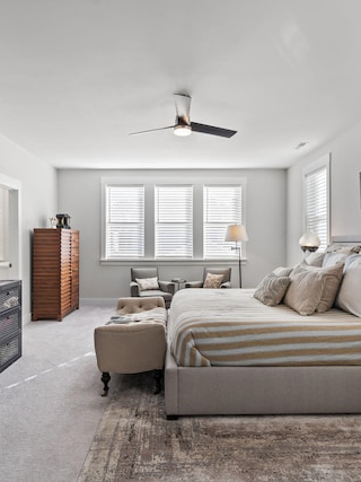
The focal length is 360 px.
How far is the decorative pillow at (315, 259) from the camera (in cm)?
416.0
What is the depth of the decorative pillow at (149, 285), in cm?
633.6
